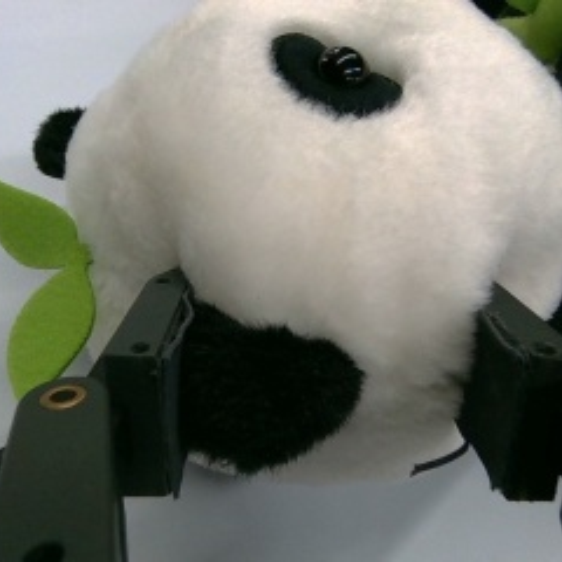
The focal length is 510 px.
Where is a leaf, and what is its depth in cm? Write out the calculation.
Position in the image: (52, 329)
Edge pixels: (9, 381), (88, 282)
Span in pixels = sqrt((88 - 9)^2 + (381 - 282)^2) = 127 px
True span ≈ 2.9 cm
Distance = focal length * true span / span in pixels = 510 * 2.9 / 127 = 11.6 cm
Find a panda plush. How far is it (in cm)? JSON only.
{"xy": [333, 153], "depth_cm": 11.1}
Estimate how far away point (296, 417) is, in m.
0.085
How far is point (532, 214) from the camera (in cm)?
10.3
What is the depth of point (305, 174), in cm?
11.0
